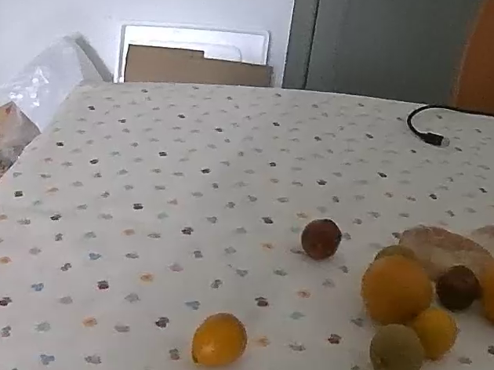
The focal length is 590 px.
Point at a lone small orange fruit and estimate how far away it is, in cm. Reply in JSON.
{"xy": [219, 340], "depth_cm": 25.9}
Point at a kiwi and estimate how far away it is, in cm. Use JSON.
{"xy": [397, 352], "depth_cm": 26.9}
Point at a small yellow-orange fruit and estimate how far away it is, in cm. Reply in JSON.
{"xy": [434, 332], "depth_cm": 28.7}
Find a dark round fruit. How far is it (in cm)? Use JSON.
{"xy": [458, 287], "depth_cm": 32.6}
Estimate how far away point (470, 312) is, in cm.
33.3
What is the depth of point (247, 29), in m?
1.636
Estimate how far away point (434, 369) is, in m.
0.289
